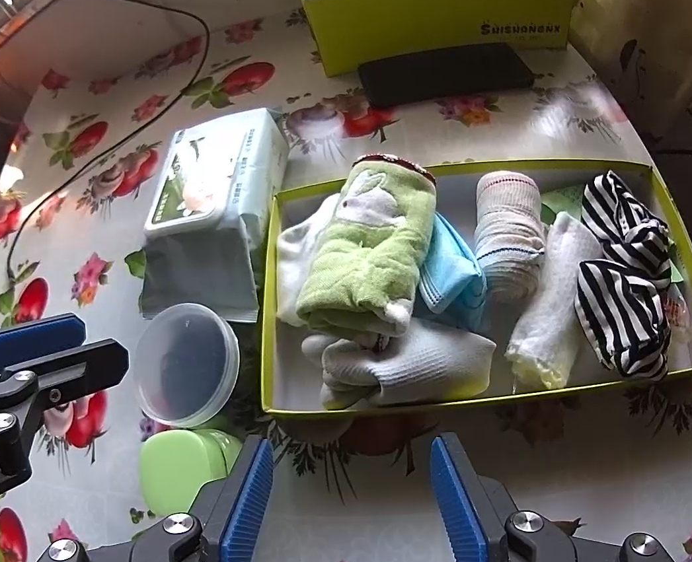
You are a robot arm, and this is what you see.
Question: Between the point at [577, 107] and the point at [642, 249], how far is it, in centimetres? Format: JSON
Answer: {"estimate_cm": 19.7}

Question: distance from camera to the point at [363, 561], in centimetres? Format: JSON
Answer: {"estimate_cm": 19.3}

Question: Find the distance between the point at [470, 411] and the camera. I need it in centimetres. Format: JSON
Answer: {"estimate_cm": 22.1}

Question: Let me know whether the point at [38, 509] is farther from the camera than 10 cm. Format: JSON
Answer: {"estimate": true}

